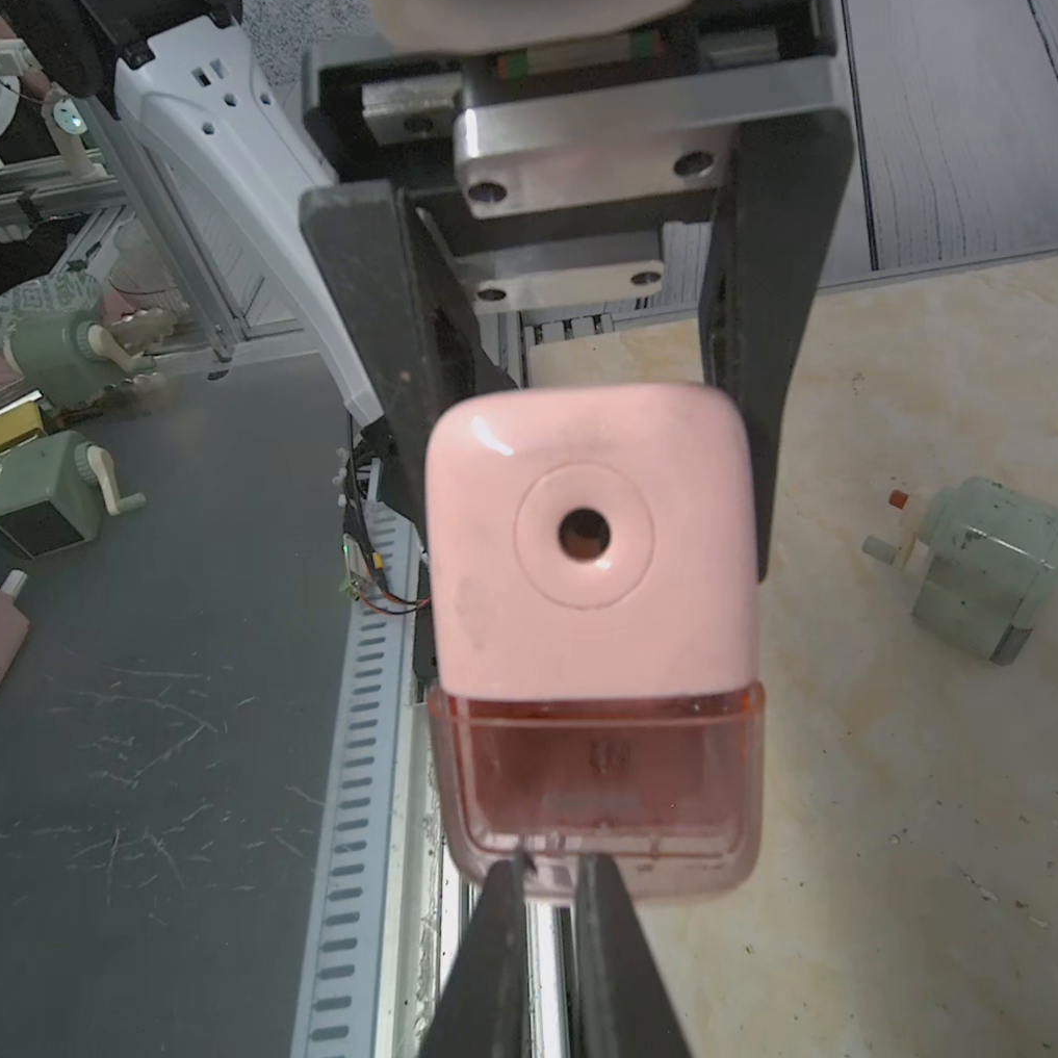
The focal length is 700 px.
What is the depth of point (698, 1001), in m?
0.318
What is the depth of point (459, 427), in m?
0.116
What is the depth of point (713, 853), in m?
0.119
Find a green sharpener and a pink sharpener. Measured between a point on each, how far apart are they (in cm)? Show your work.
Green sharpener: pixel (52, 496), depth ≈ 51.2 cm
Pink sharpener: pixel (586, 492), depth ≈ 11.3 cm
Difference across the image ≈ 37.5 cm
Depth difference = 51.2 - 11.3 = 39.9 cm
Straight-line distance = sqrt(difference across the image^2 + depth difference^2) = sqrt(37.5^2 + 39.9^2) = 54.8 cm
